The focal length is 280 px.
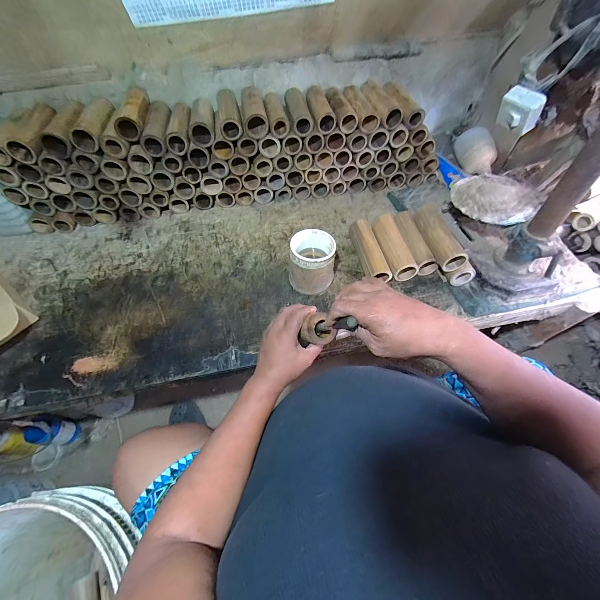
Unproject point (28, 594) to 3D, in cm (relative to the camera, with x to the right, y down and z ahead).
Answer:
(-58.5, 63.4, 60.9)

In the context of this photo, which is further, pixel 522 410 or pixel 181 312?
pixel 181 312

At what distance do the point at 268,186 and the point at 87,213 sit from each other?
1.646ft

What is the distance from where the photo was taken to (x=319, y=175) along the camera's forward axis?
0.826m

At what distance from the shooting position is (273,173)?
788mm

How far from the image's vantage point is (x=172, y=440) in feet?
1.690

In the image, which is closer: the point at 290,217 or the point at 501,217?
the point at 501,217

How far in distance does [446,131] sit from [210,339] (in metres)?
1.015

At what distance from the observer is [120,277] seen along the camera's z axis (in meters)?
0.711

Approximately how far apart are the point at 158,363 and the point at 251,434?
0.313m

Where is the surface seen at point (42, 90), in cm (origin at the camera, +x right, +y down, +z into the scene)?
(-65.8, -53.3, 72.0)

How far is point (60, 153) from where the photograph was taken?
663 millimetres

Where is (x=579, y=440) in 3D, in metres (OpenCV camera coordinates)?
(0.268, 0.135, 0.270)

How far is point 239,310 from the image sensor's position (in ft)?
2.135

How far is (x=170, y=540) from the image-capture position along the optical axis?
28.9cm

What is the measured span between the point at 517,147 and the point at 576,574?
98.8 centimetres

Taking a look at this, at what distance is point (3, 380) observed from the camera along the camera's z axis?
1.900ft

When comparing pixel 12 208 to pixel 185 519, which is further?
pixel 12 208

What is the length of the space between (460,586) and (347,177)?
870 mm

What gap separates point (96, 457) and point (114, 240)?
758 millimetres

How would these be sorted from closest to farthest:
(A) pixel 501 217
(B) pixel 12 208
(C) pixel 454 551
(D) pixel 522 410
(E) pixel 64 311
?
(C) pixel 454 551 → (D) pixel 522 410 → (A) pixel 501 217 → (E) pixel 64 311 → (B) pixel 12 208

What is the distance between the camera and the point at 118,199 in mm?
765

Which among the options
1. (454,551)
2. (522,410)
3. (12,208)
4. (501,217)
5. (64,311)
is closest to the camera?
(454,551)
